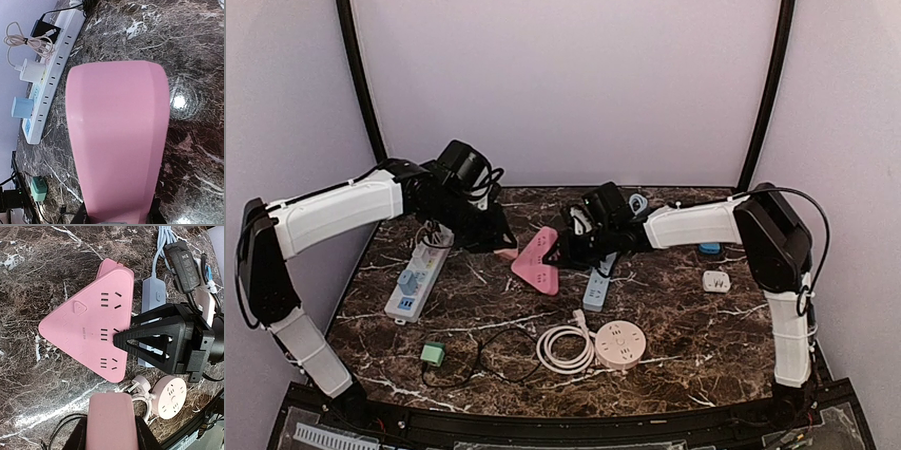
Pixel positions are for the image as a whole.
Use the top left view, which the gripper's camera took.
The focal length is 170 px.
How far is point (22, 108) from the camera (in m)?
0.32
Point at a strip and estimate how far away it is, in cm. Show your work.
Pixel: (117, 143)
Endpoints: (72, 149), (163, 149)
Size in pixels = 163 - 72 = 91 px
True size ~ 3.0 cm
Distance = focal length * true size / size in pixels = 170 * 3.0 / 91 = 5.6 cm
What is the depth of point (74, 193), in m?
0.25
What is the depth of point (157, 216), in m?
0.07
